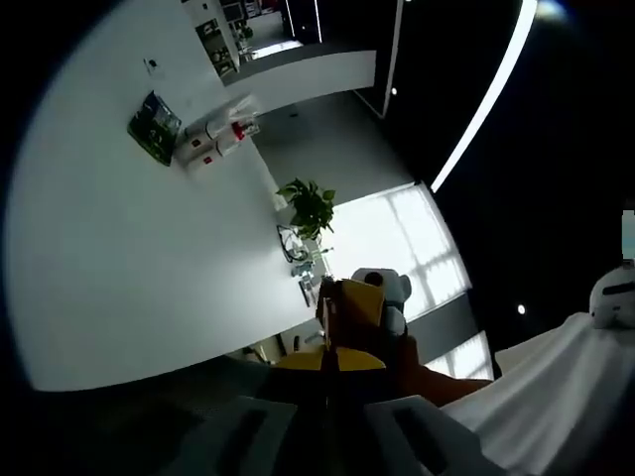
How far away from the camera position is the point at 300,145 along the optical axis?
2.921 metres

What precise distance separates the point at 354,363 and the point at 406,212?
2910 mm

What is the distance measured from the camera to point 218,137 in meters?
0.315

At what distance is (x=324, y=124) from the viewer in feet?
9.852

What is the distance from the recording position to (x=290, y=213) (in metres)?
1.194

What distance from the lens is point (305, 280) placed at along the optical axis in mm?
1303

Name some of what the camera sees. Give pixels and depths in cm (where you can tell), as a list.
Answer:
- white table (130,257)
- bright window (407,249)
- green packet (154,126)
- potted plant (311,206): 118.7 cm

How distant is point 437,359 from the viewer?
2.269 metres

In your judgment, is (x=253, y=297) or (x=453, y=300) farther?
(x=453, y=300)

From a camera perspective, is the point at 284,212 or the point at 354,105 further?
the point at 354,105

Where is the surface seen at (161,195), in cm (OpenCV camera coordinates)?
(-25.3, -8.4, 23.7)

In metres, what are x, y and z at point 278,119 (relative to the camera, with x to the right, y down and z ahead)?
(-0.847, -2.277, 3.039)

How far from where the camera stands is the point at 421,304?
8.020ft

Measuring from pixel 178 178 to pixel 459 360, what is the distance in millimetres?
3350

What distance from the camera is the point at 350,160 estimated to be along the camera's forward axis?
9.394 feet

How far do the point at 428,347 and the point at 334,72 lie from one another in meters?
3.863

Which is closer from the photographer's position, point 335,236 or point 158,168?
point 158,168

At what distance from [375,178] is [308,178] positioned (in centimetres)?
95.6
